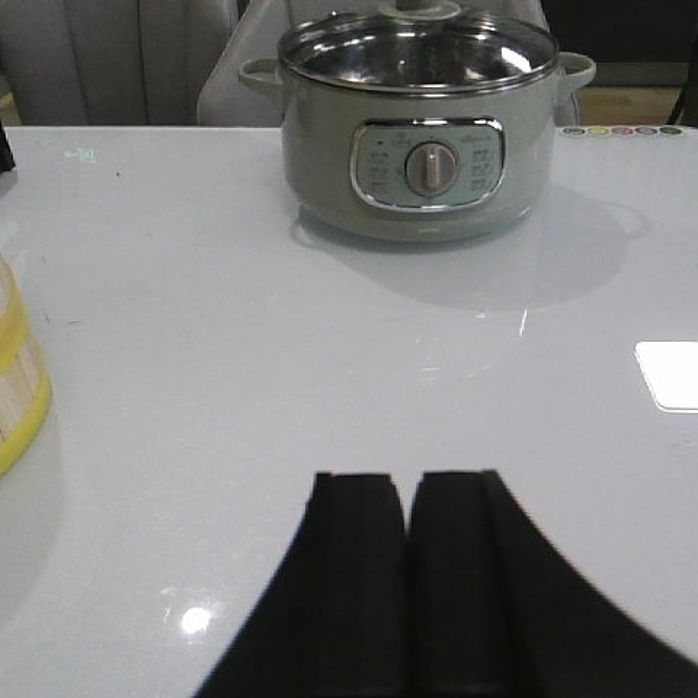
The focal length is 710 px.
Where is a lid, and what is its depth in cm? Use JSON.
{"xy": [343, 54], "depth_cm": 63.8}
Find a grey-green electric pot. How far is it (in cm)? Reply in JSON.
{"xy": [419, 130], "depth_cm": 53.4}
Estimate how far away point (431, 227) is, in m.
0.58
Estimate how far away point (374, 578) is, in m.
0.09
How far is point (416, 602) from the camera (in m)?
0.09
